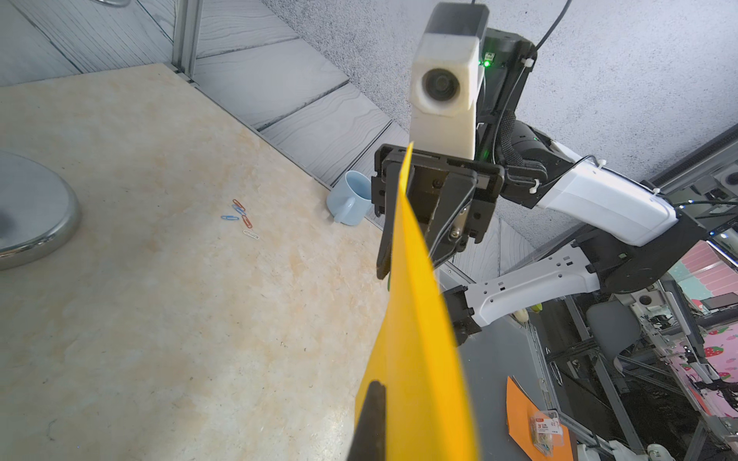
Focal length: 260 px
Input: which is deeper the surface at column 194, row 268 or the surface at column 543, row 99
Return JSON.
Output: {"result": "surface at column 543, row 99"}
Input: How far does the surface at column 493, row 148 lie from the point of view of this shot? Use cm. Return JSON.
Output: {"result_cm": 24.3}
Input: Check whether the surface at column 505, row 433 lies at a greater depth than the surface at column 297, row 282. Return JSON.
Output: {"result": true}
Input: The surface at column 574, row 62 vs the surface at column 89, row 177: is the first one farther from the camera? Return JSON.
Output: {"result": true}
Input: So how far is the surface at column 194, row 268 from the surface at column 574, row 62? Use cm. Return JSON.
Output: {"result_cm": 75.8}
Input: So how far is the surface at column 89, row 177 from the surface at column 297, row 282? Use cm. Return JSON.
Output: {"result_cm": 31.5}
